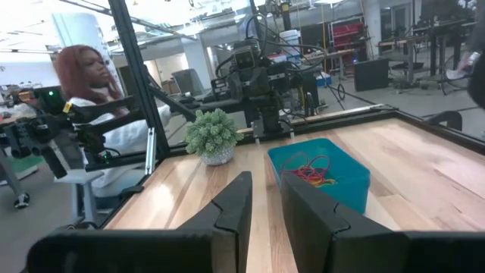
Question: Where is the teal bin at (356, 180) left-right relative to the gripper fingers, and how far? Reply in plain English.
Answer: Close to 14.3 cm to the right.

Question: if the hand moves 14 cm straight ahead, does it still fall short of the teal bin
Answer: Yes

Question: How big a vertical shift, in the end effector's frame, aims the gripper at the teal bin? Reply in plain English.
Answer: Should be 11.7 cm down.

